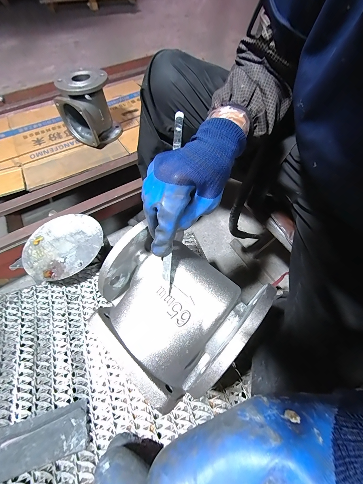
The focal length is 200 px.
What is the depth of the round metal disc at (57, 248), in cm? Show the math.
Opposite edges: (23, 248), (101, 248)
Physical size ≈ 17.1 cm
Apparent size = 101 − 23 = 78 px
Depth = focal length × physical size ÷ apparent size = 200 × 17.1 ÷ 78 = 43.8 cm
